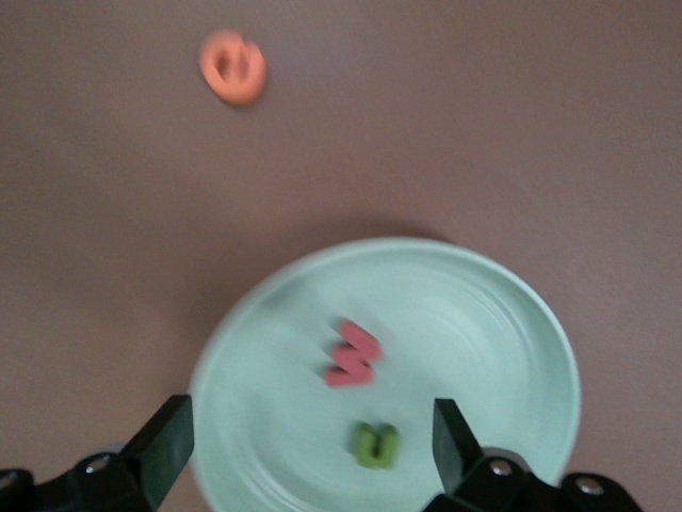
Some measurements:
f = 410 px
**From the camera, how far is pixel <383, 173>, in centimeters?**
20.2 centimeters

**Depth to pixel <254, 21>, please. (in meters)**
0.182 meters

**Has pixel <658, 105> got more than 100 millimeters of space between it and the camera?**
Yes

